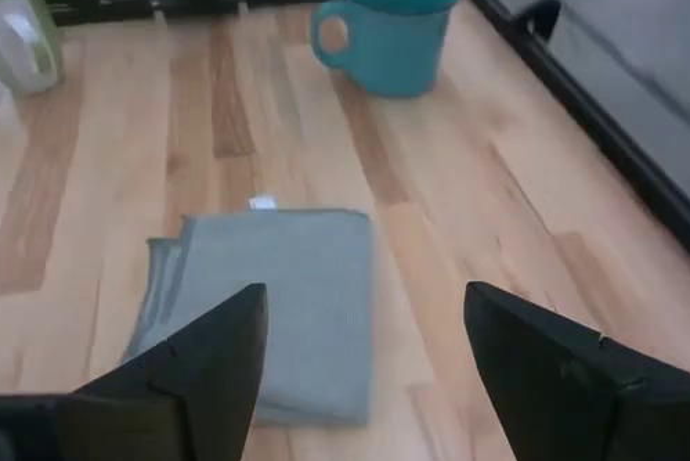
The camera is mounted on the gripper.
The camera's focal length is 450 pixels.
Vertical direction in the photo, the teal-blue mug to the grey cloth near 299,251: down.
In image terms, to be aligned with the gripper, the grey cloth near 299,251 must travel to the right.
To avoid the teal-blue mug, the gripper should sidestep left.
